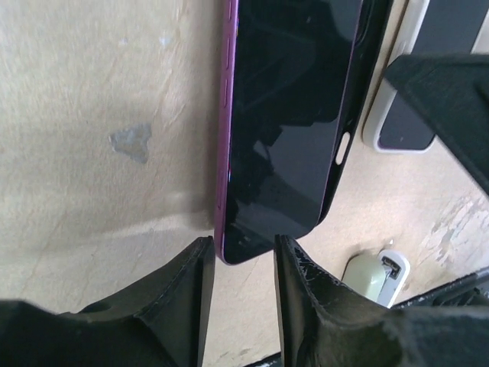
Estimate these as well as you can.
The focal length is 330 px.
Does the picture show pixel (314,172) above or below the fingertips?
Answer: Above
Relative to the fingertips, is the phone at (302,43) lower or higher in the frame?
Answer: Higher
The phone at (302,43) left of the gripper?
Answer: No
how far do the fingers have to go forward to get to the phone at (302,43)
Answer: 59 mm
